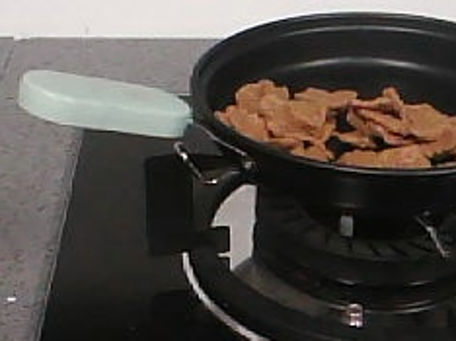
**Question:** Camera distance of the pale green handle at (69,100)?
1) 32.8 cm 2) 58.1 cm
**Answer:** 1

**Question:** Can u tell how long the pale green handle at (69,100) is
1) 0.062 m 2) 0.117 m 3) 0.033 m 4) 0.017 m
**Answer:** 1

